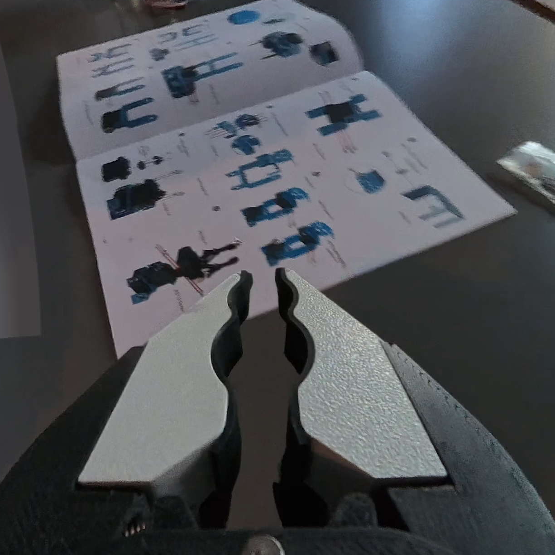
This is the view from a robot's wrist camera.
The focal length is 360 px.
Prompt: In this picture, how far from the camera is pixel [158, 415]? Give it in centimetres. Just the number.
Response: 7.3

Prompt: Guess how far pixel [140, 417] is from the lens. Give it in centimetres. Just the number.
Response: 7.3

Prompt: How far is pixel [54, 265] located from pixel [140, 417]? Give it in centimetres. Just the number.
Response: 23.5

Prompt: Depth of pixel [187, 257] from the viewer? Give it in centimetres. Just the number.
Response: 25.9

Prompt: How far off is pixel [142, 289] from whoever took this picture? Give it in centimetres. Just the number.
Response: 24.6

